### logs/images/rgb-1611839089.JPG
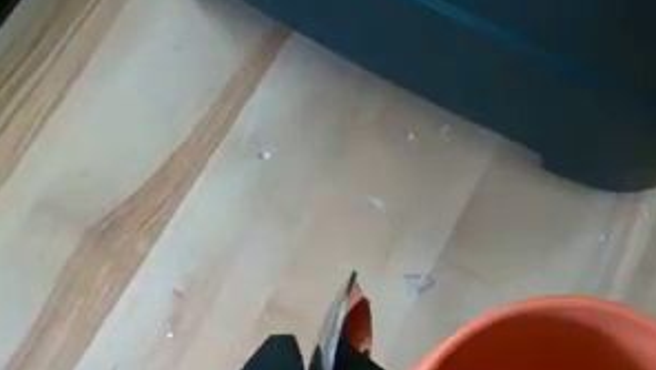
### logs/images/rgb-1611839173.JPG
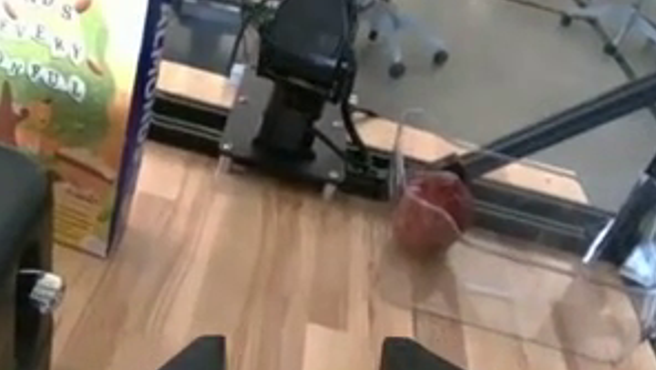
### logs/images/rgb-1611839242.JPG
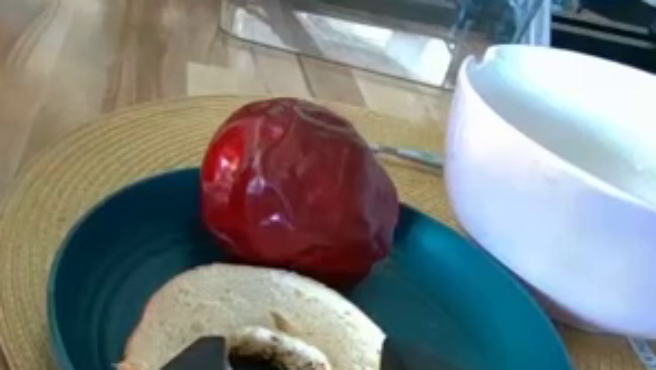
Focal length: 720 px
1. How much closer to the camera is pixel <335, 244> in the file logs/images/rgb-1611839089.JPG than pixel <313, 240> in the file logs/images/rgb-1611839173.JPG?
40.0 centimeters
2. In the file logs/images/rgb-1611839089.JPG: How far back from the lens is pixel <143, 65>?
roughly 27.0 centimeters
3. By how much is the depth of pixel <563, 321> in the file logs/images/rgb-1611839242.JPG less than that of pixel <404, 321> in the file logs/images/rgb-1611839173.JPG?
24.6 centimeters
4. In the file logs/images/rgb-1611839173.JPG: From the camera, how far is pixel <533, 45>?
roughly 412.3 centimeters
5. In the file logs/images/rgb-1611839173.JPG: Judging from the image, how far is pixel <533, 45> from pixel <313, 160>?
roughly 364.5 centimeters
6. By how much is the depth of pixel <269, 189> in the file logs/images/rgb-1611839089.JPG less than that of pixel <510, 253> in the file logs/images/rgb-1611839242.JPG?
6.9 centimeters
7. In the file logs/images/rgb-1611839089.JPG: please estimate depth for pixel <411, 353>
roughly 24.8 centimeters
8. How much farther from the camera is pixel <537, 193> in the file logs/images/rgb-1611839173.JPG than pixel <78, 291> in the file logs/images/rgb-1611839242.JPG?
55.5 centimeters
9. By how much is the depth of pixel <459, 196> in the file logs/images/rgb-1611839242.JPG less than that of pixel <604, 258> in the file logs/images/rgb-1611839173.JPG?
41.0 centimeters
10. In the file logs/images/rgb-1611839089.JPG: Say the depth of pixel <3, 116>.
roughly 25.5 centimeters
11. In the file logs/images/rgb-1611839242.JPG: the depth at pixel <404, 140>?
roughly 48.9 centimeters
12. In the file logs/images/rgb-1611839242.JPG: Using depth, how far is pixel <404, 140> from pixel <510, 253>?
roughly 17.3 centimeters
